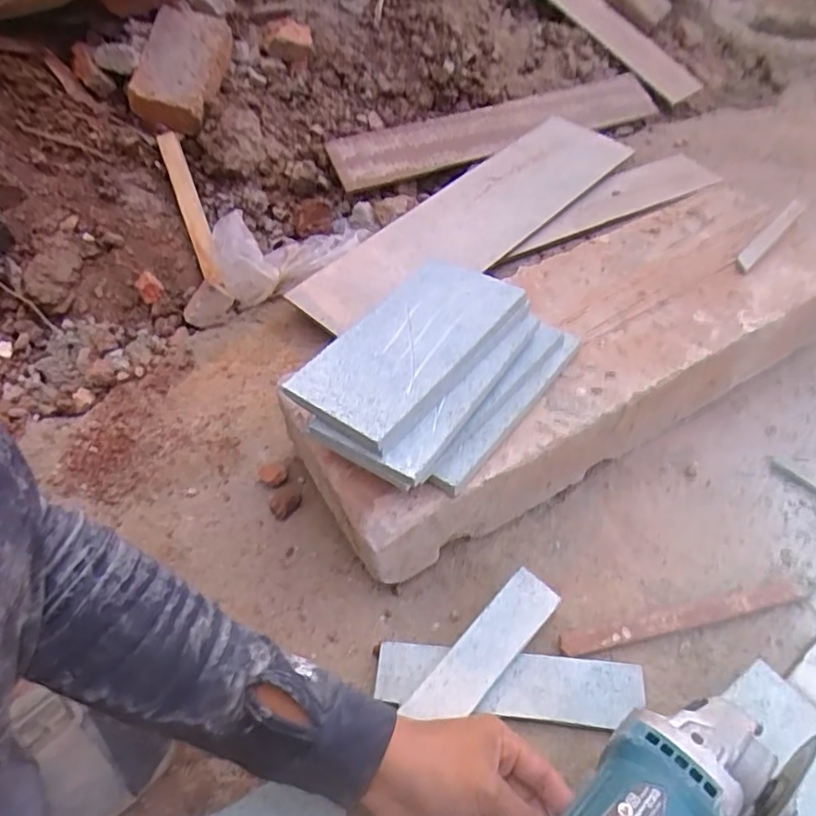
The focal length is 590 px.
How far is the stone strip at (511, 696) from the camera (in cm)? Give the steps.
Endpoints: (375, 671), (645, 702)
Actual size: about 20.8 cm
Apparent size = sqrt((645 - 375)^2 + (702 - 671)^2) = 272 px
Distance from the camera = focal length * actual size / apparent size = 590 * 20.8 / 272 = 45.1 cm
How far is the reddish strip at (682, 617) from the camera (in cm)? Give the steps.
Endpoints: (559, 648), (803, 590)
Actual size: about 20.4 cm
Apparent size = sqrt((803 - 559)^2 + (648 - 590)^2) = 251 px
Distance from the camera = focal length * actual size / apparent size = 590 * 20.4 / 251 = 48.0 cm
